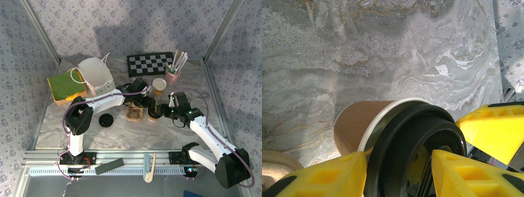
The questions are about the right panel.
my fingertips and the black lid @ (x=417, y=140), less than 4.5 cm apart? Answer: Yep
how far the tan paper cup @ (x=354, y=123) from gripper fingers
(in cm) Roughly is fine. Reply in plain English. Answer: Straight-line range from the fingertips to the tan paper cup @ (x=354, y=123): 5 cm.
